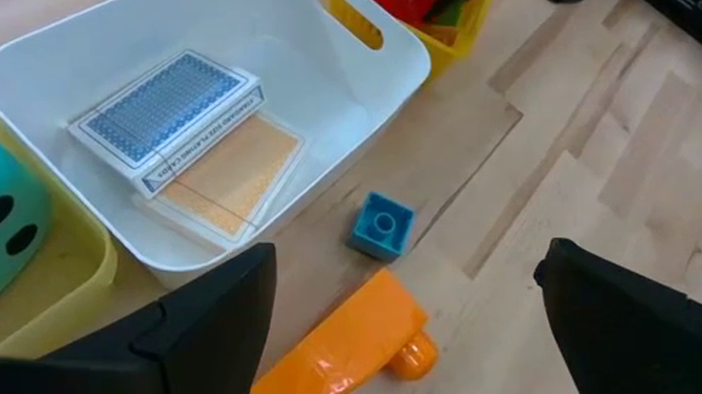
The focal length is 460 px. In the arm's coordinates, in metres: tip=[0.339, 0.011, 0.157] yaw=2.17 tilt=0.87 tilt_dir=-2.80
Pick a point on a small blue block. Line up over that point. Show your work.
Small blue block: pixel (382, 224)
Spot straight below the gripper: (309, 344)
Offset right in the image ≈ 0.045 m
Offset up in the image ≈ 0.075 m
Image right, in the arm's axes = (cos(yaw), sin(yaw)) = (cos(2.17), sin(2.17)) = (-0.564, 0.826)
Image up, in the arm's axes = (-sin(yaw), cos(yaw)) = (-0.826, -0.564)
Move = offset right · image right + offset up · image up = 0.045 · (-0.564, 0.826) + 0.075 · (-0.826, -0.564) = (-0.087, -0.005) m
New position = tip + move = (0.339, 0.011) + (-0.087, -0.005) = (0.252, 0.006) m
Length of the move = √((-0.087)² + (-0.005)²) = 0.087 m
Lined up before the move (within 0.02 m)? 0.087 ≥ 0.02, so no
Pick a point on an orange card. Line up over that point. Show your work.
Orange card: pixel (244, 175)
Spot straight below the gripper: (309, 344)
Offset right in the image ≈ -0.041 m
Offset up in the image ≈ 0.094 m
Image right, in the arm's axes = (cos(yaw), sin(yaw)) = (cos(2.17), sin(2.17)) = (-0.564, 0.826)
Image up, in the arm's axes = (-sin(yaw), cos(yaw)) = (-0.826, -0.564)
Move = offset right · image right + offset up · image up = -0.041 · (-0.564, 0.826) + 0.094 · (-0.826, -0.564) = (-0.055, -0.087) m
New position = tip + move = (0.339, 0.011) + (-0.055, -0.087) = (0.284, -0.076) m
Length of the move = √((-0.055)² + (-0.087)²) = 0.103 m
Lined up before the move (within 0.02 m)? 0.103 ≥ 0.02, so no
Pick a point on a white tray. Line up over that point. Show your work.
White tray: pixel (363, 26)
Spot straight below the gripper: (309, 344)
Offset right in the image ≈ 0.023 m
Offset up in the image ≈ 0.204 m
Image right, in the arm's axes = (cos(yaw), sin(yaw)) = (cos(2.17), sin(2.17)) = (-0.564, 0.826)
Image up, in the arm's axes = (-sin(yaw), cos(yaw)) = (-0.826, -0.564)
Move = offset right · image right + offset up · image up = 0.023 · (-0.564, 0.826) + 0.204 · (-0.826, -0.564) = (-0.181, -0.096) m
New position = tip + move = (0.339, 0.011) + (-0.181, -0.096) = (0.158, -0.085) m
Length of the move = √((-0.181)² + (-0.096)²) = 0.205 m
Lined up before the move (within 0.02 m)? 0.205 ≥ 0.02, so no
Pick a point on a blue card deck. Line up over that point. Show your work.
Blue card deck: pixel (168, 115)
Spot straight below the gripper: (309, 344)
Offset right in the image ≈ -0.086 m
Offset up in the image ≈ 0.116 m
Image right, in the arm's axes = (cos(yaw), sin(yaw)) = (cos(2.17), sin(2.17)) = (-0.564, 0.826)
Image up, in the arm's axes = (-sin(yaw), cos(yaw)) = (-0.826, -0.564)
Move = offset right · image right + offset up · image up = -0.086 · (-0.564, 0.826) + 0.116 · (-0.826, -0.564) = (-0.047, -0.136) m
New position = tip + move = (0.339, 0.011) + (-0.047, -0.136) = (0.292, -0.125) m
Length of the move = √((-0.047)² + (-0.136)²) = 0.144 m
Lined up before the move (within 0.02 m)? 0.144 ≥ 0.02, so no
